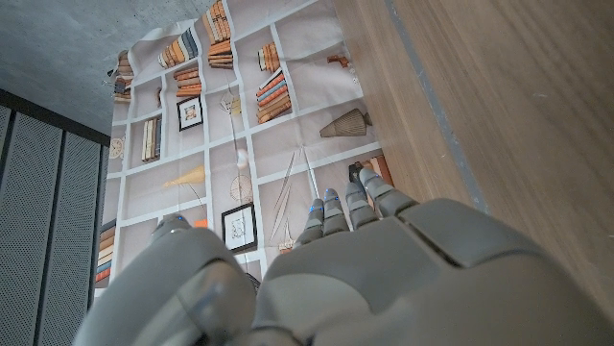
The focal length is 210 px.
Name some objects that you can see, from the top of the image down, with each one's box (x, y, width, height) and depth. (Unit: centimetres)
1. bookshelf print curtain: [123, 0, 259, 278]; 65.6 cm
2. black perforated metal panel: [38, 134, 62, 212]; 106.9 cm

